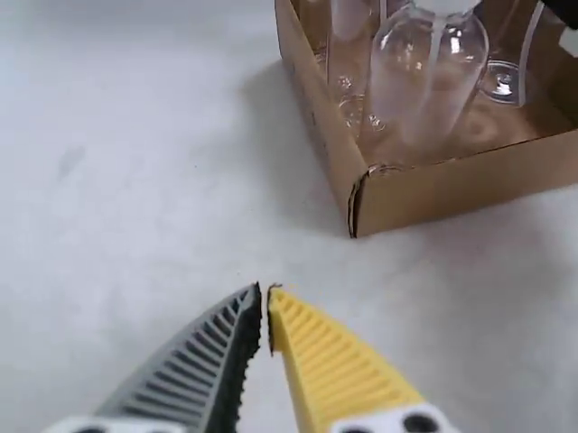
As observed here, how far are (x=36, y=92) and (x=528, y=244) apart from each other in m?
0.34

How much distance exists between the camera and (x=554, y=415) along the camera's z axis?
0.549ft

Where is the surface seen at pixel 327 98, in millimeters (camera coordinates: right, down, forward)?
(18, -58, 198)

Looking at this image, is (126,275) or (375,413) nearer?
(375,413)

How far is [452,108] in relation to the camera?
0.555 feet

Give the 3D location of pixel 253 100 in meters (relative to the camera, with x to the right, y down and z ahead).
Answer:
(-0.026, -0.082, 0.285)

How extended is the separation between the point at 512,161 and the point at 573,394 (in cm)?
10.4

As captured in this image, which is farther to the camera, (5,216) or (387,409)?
(5,216)

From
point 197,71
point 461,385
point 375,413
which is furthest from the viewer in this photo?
point 197,71

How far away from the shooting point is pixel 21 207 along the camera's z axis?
0.792ft

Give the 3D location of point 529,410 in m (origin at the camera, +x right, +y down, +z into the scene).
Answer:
(0.099, 0.080, 0.169)

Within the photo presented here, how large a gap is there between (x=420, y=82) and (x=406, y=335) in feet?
0.36

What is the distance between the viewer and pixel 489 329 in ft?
0.62

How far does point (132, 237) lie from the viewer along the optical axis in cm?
22.6

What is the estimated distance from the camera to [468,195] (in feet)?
0.68

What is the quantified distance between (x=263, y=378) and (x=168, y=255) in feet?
0.27

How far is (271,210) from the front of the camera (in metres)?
0.23

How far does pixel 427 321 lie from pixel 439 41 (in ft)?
0.40

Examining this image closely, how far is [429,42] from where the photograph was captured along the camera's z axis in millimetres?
145

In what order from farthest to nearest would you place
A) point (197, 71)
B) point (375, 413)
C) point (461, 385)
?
point (197, 71) > point (461, 385) > point (375, 413)

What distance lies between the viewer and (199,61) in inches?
12.33

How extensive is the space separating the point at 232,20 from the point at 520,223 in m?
0.27
